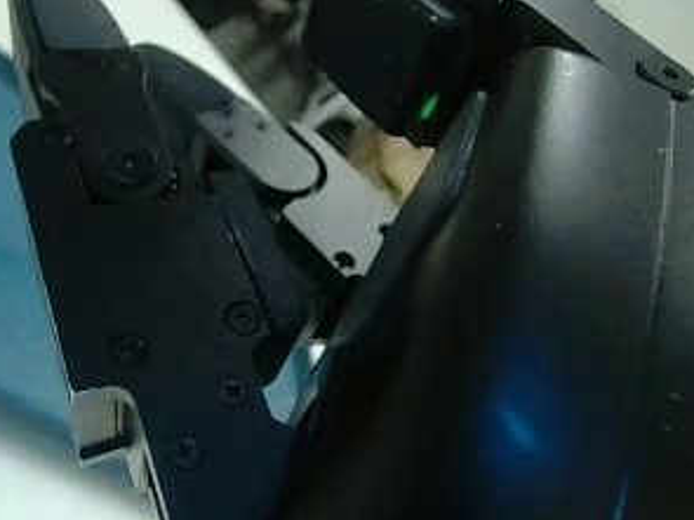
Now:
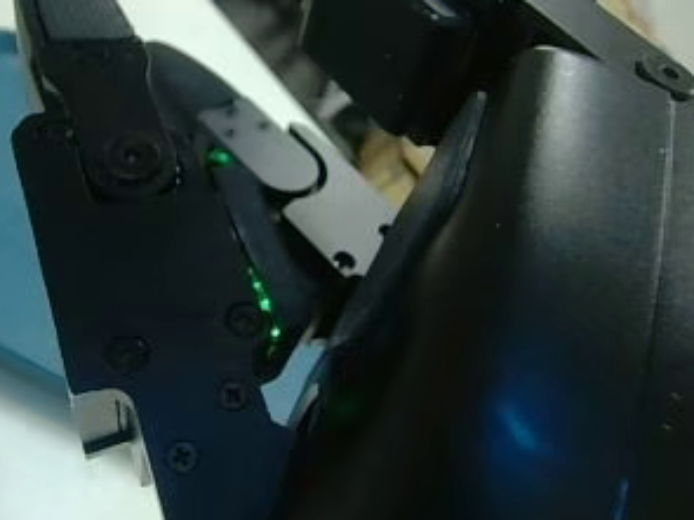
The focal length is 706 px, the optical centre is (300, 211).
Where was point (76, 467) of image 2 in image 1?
[20, 479]
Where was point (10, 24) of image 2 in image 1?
out of view
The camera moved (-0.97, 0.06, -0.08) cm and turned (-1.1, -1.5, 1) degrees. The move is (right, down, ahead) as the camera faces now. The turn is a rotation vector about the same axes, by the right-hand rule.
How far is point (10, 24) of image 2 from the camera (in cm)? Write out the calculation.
In image 1: out of view, so can't triangulate
Estimated depth ≈ 32.3 cm
